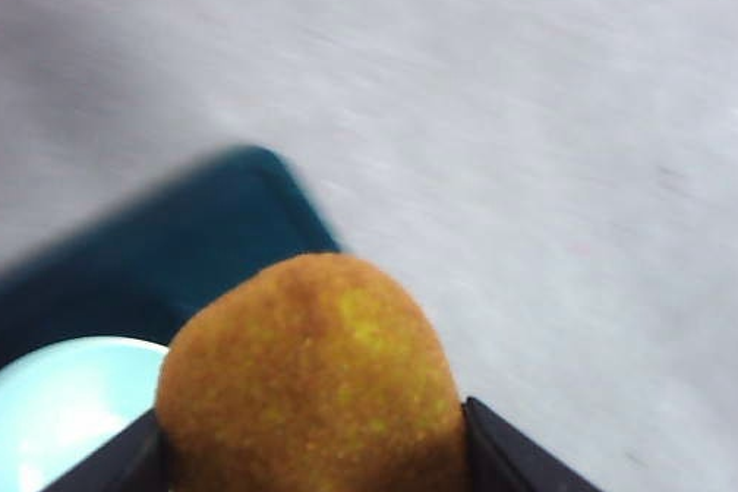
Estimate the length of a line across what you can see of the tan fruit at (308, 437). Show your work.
Real span ≈ 4.8 cm
Endpoints: (170, 451), (463, 423)
Span in the image = √((463 − 170)² + (451 − 423)²) = 294 px
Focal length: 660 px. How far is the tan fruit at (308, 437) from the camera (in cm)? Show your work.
Depth = focal length × real span / span in the image = 660 × 4.8 / 294 = 10.8 cm
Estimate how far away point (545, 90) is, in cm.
45.5
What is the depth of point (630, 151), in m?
0.47
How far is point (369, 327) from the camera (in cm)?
10.6
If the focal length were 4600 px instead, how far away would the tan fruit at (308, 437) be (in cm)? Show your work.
Depth = focal length × real span / span in the image = 4600 × 4.8 / 294 = 75.1 cm
